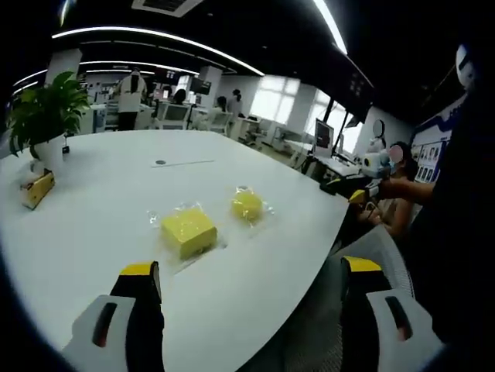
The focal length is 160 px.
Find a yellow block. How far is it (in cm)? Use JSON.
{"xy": [246, 203], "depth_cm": 39.4}
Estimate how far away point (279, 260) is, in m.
0.308
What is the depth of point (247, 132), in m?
4.732
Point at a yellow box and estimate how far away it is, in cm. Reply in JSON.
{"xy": [189, 232], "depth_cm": 25.6}
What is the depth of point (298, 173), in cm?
90.1
